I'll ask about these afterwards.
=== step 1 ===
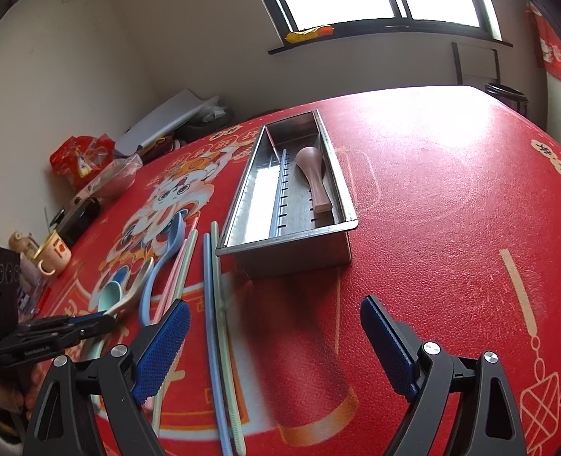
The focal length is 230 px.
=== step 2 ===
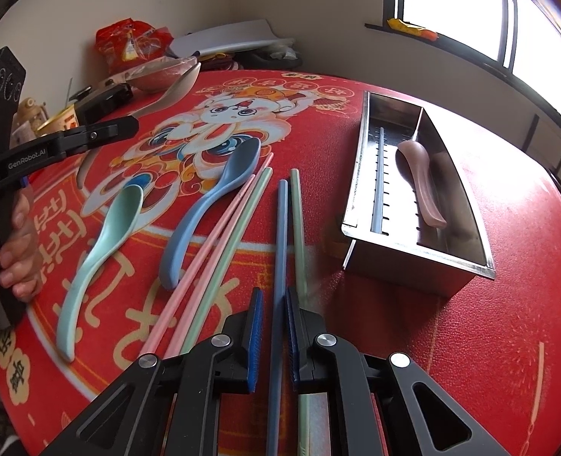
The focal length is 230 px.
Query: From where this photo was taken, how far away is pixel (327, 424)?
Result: About 82 millimeters from the camera.
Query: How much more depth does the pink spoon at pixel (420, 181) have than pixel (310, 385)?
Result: I'd say 129 millimeters.
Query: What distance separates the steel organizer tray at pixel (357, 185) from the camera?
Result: Roughly 130 millimeters.
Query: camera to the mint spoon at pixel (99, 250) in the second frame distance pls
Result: It's roughly 137 millimeters from the lens.
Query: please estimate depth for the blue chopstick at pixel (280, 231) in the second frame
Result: Its depth is about 156 millimeters.
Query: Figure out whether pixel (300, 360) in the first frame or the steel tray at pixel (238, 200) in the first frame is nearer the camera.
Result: The nearer one is pixel (300, 360) in the first frame.
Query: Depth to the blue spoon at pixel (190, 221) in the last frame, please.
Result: The depth is 141 millimeters.
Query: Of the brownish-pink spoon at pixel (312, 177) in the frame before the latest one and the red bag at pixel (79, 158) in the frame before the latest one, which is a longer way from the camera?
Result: Farther: the red bag
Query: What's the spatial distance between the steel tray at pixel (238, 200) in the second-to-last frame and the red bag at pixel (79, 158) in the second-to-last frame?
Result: Around 858 millimeters.
